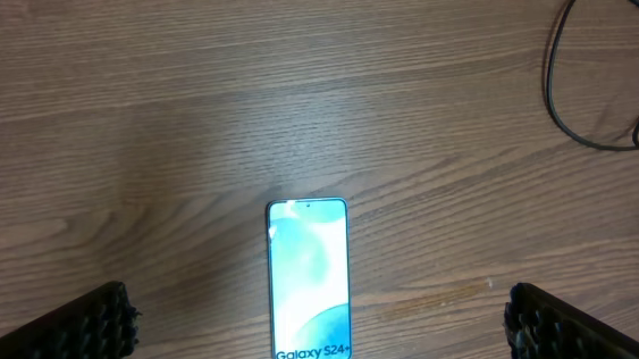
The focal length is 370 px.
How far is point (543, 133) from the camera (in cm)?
40.2
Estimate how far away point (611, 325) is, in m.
0.421
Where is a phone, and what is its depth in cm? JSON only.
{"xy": [307, 224], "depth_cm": 34.3}
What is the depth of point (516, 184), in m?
0.396
